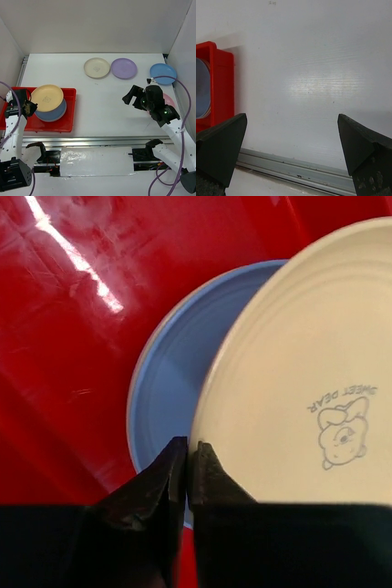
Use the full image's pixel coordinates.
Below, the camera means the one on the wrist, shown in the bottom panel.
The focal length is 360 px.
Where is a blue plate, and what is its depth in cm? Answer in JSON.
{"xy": [173, 376], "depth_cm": 23.4}
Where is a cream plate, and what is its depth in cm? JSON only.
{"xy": [351, 367], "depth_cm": 17.0}
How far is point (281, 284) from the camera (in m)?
0.14
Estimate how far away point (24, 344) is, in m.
0.22
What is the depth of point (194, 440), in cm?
13.5
